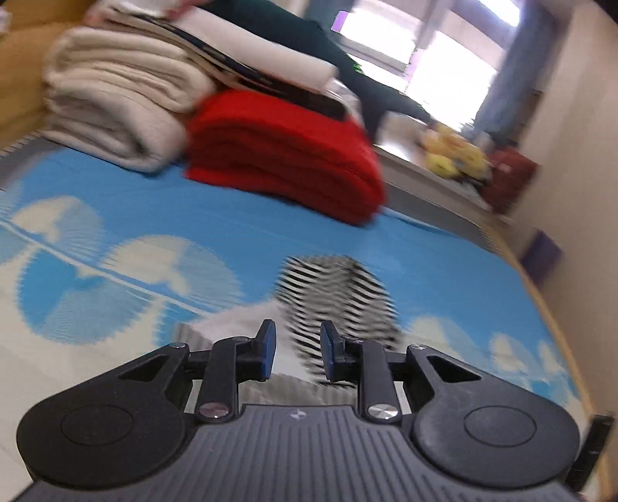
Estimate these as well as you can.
nearer to lens (pixel [299, 257] / pixel [229, 311]): pixel [229, 311]
pixel [106, 260] / pixel [299, 257] distance: 40.6 cm
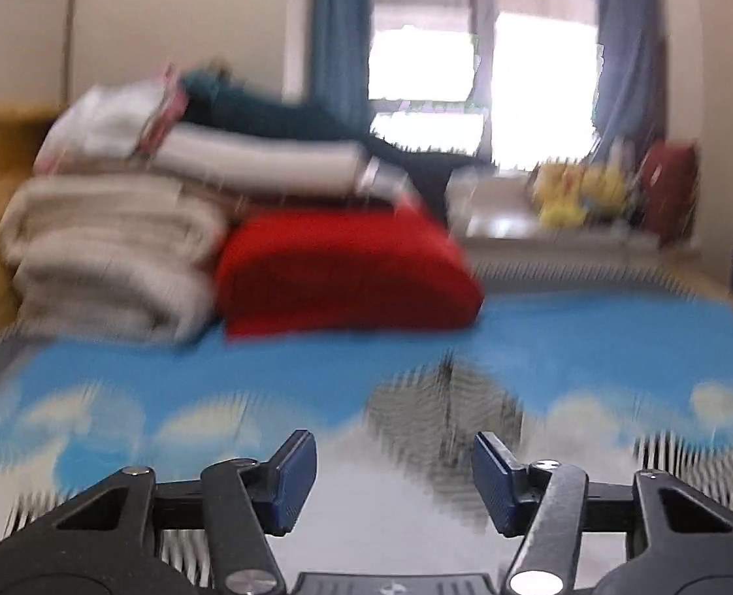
nearer to lens (pixel [679, 223] / pixel [31, 236]): pixel [31, 236]
pixel [246, 360] / pixel [679, 223] distance: 146.4 cm
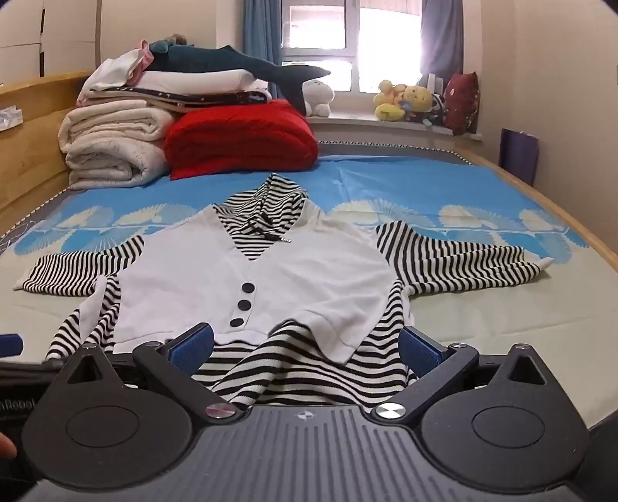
nearer to lens (pixel [397, 287] / pixel [333, 133]): pixel [397, 287]
pixel [474, 356] / pixel [489, 113] distance: 170.9 cm
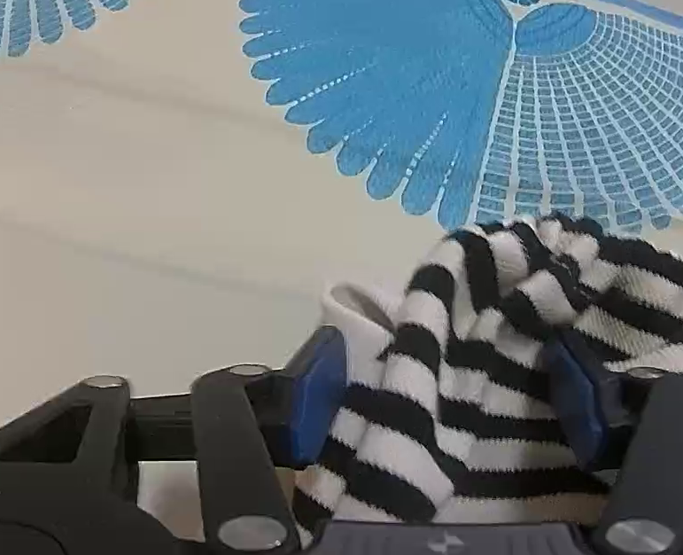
nearer to lens (pixel [118, 393] / pixel [583, 198]): pixel [118, 393]
pixel [118, 393] / pixel [146, 235] distance: 14.1 cm
